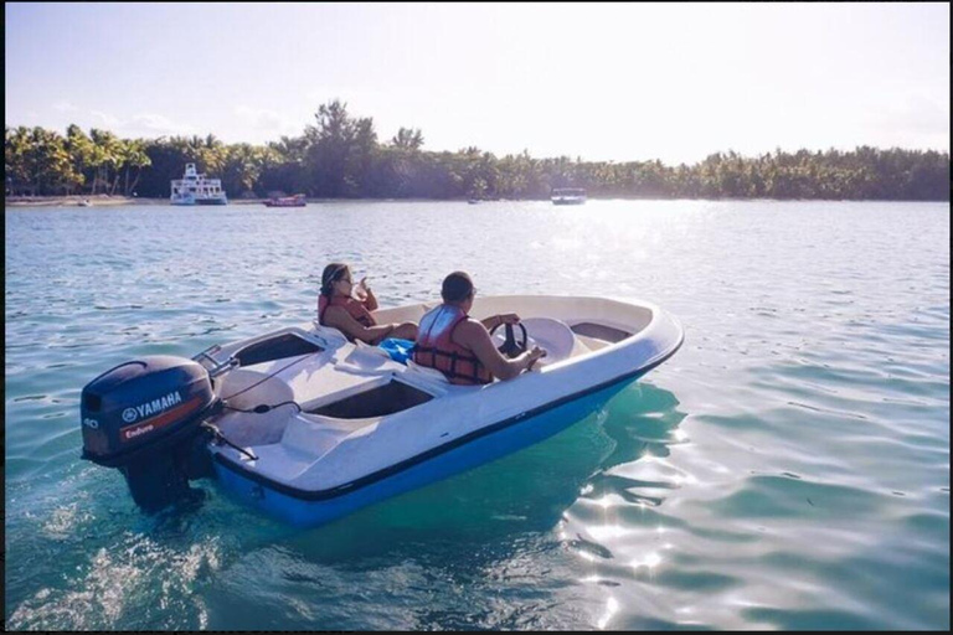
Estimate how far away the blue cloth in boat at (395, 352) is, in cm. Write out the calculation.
Edge pixels: (376, 346), (414, 346)
Actual size ≈ 32.9 cm
Apparent size = 414 - 376 = 38 px
Focal length ≈ 710 px
Depth = focal length × actual size / apparent size = 710 × 32.9 / 38 = 614.7 cm
